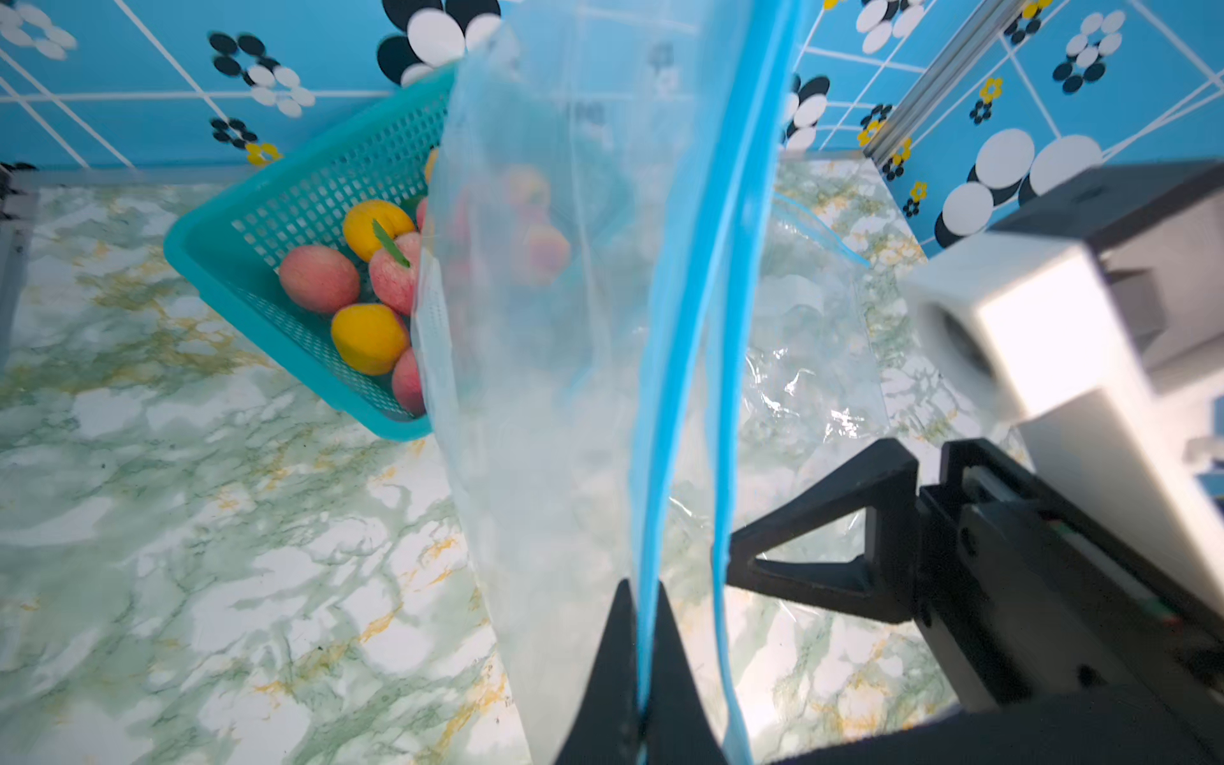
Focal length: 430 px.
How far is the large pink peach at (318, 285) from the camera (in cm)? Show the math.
True size ≈ 6.0 cm
Opposite edges: (312, 311), (328, 247)
Size in pixels = sqrt((328 - 312)^2 + (311 - 247)^2) = 66 px
Distance from the camera = focal length * true size / size in pixels = 430 * 6.0 / 66 = 39.1 cm
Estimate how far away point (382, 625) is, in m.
0.363
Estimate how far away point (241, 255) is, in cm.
38.3
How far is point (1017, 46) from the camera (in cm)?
61.0
